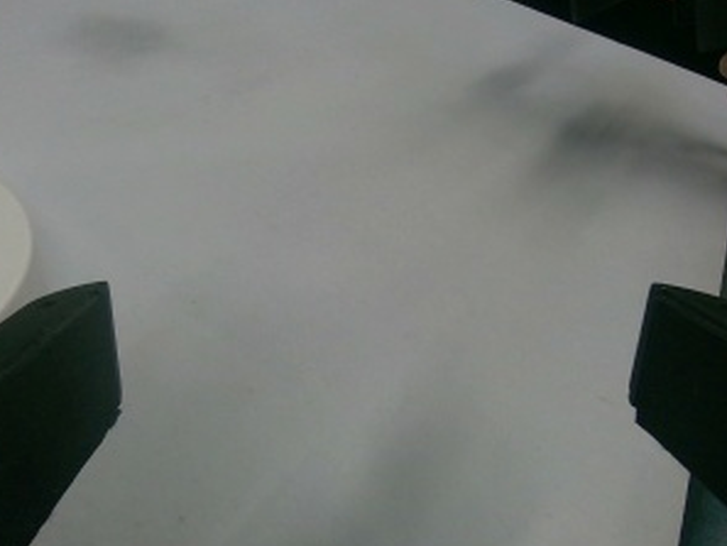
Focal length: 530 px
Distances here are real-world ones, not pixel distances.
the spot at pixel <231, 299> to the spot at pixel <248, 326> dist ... 1.3 centimetres
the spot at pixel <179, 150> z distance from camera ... 23.6 centimetres
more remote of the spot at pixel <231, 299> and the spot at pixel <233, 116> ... the spot at pixel <233, 116>
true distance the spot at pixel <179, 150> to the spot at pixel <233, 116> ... 4.3 centimetres
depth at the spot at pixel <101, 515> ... 12.6 centimetres
